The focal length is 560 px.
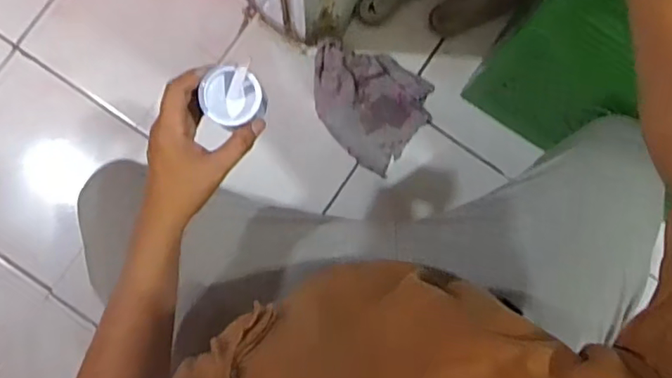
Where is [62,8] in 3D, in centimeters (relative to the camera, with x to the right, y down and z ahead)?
(-48.4, -32.0, 99.1)

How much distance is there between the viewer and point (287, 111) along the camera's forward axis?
0.973 meters

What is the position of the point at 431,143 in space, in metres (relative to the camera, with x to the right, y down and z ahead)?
(0.166, -0.079, 0.969)

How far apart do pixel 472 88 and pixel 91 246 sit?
631 millimetres

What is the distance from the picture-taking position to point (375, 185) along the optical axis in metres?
0.969

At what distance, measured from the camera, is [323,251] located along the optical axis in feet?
2.209

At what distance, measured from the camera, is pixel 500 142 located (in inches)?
44.11

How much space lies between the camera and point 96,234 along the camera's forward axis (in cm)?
70.6

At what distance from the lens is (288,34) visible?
3.175 ft

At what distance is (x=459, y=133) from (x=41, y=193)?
2.642 ft

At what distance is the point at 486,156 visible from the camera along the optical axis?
1143mm

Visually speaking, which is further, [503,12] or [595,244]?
[503,12]

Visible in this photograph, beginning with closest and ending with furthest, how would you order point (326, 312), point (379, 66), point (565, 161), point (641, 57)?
1. point (641, 57)
2. point (326, 312)
3. point (565, 161)
4. point (379, 66)

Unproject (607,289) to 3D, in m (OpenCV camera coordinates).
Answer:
(0.309, 0.114, 0.632)

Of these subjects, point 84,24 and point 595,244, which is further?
point 84,24

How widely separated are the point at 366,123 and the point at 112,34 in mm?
497

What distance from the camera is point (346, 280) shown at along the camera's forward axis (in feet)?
1.801

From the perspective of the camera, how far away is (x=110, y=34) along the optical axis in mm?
1026

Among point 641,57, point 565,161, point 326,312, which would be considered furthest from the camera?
point 565,161

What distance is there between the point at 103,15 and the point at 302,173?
1.531 ft

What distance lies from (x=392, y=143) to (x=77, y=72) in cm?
57.6

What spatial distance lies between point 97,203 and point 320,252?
29.0 cm

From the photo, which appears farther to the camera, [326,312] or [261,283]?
[261,283]
